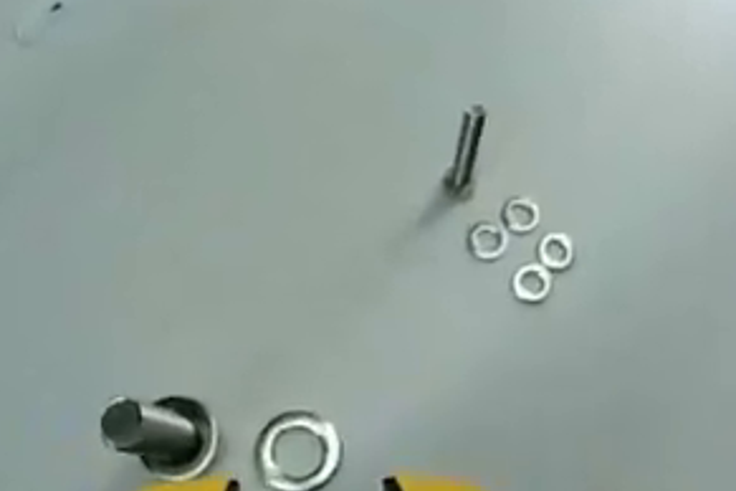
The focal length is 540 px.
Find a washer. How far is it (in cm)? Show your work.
Position in the image: (299, 421)
Endpoints: (256, 453), (340, 453)
Size in pixels = 340 - 256 = 84 px
True size ≈ 3.4 cm
Distance from the camera = focal length * true size / size in pixels = 540 * 3.4 / 84 = 21.9 cm
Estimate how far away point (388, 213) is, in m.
0.25
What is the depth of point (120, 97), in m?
0.30
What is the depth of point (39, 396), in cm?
22.9
